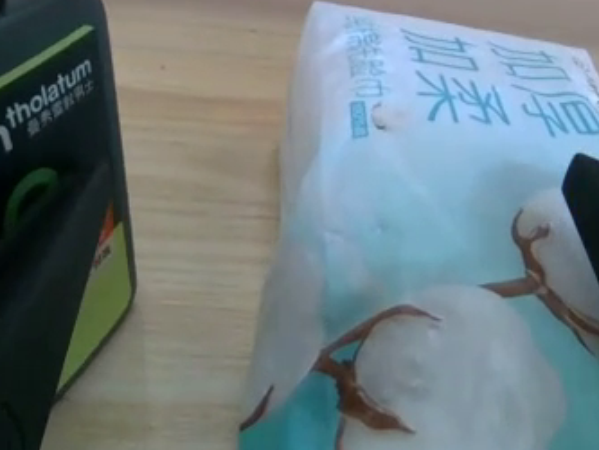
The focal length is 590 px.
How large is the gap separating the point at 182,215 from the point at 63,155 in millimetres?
94

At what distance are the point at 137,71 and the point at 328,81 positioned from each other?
0.133 metres

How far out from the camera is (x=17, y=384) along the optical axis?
0.080 m

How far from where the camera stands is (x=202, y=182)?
218 millimetres

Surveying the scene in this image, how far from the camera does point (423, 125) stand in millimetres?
143

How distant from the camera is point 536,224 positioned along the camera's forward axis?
129 millimetres

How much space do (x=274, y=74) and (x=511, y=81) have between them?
0.130 metres

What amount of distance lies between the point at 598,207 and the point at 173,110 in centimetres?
17.9

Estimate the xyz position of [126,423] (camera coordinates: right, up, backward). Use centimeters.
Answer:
(-4.5, -5.2, -15.4)

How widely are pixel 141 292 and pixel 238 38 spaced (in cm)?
15.4

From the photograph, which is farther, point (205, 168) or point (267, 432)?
point (205, 168)

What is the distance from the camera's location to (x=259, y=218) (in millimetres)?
210

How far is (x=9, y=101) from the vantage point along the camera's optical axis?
0.323ft

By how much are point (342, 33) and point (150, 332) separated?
106 mm

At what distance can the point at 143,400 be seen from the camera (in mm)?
159

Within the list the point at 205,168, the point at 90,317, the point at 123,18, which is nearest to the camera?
the point at 90,317

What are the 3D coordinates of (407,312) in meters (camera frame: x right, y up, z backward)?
(0.020, -0.016, -0.109)

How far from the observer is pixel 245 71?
26.9cm

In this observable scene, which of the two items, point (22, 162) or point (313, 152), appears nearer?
point (22, 162)

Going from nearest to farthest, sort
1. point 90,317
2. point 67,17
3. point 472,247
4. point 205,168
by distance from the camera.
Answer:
point 67,17
point 472,247
point 90,317
point 205,168

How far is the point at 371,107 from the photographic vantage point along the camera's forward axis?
5.78 inches

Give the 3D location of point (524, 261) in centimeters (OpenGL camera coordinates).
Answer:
(4.7, -0.8, -12.2)

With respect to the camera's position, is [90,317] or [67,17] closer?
[67,17]
